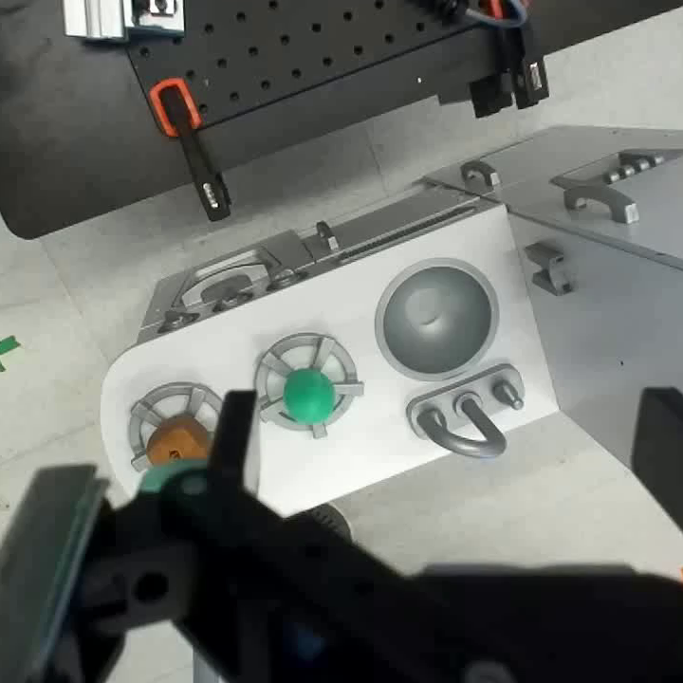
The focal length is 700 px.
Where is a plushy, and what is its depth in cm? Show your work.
Position in the image: (310, 396)
Opposite edges: (306, 368), (313, 426)
Apparent size = sqrt((313 - 306)**2 + (426 - 368)**2) = 58 px
Real size ~ 7.3 cm
Depth = focal length * real size / apparent size = 700 * 7.3 / 58 = 88.1 cm
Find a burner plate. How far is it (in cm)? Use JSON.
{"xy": [348, 388], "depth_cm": 89.5}
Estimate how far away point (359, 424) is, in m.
0.928
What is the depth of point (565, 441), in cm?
148.0
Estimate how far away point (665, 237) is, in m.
0.601
